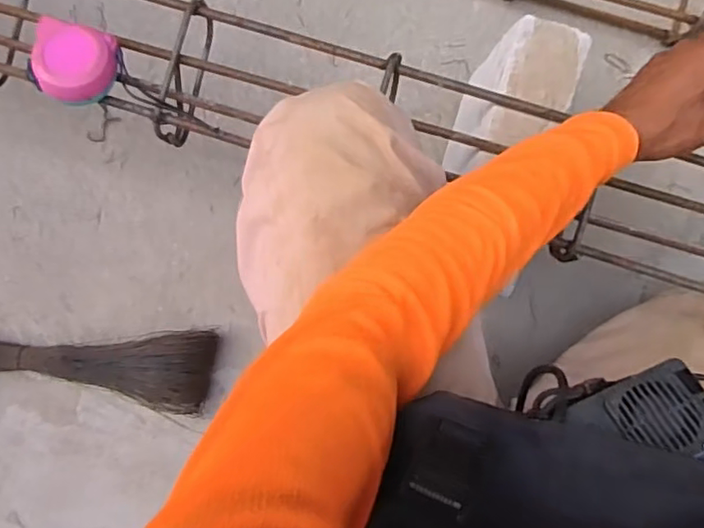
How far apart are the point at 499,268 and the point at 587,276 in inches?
17.30

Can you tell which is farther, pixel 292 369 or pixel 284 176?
pixel 284 176

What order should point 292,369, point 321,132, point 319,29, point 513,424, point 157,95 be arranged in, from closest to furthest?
point 292,369 < point 513,424 < point 321,132 < point 157,95 < point 319,29

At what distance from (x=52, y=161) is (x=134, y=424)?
37.2 cm

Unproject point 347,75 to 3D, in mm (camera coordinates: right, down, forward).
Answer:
(-10, -253, 820)

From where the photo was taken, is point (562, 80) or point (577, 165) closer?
point (577, 165)

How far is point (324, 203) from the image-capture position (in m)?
0.46

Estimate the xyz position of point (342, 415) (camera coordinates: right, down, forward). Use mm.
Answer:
(-6, 78, 311)

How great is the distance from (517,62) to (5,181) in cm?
65.2

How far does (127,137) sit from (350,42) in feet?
1.06

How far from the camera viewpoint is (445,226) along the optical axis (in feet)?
1.36

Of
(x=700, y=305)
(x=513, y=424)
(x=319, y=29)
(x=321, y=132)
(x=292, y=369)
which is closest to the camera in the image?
(x=292, y=369)

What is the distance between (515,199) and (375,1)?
465 millimetres

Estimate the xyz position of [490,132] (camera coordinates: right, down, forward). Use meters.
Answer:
(0.134, -0.131, 0.630)

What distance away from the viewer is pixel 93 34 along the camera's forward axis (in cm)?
54.7

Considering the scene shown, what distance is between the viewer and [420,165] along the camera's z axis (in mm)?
494

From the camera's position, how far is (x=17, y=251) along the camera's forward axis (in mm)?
771

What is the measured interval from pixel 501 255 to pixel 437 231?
5.4 cm

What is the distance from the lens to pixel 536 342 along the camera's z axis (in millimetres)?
833

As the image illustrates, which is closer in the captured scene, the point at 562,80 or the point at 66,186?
the point at 562,80

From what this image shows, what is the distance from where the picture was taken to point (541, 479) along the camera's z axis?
13.45 inches

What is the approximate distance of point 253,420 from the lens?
11.70 inches

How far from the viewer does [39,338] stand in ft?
2.56
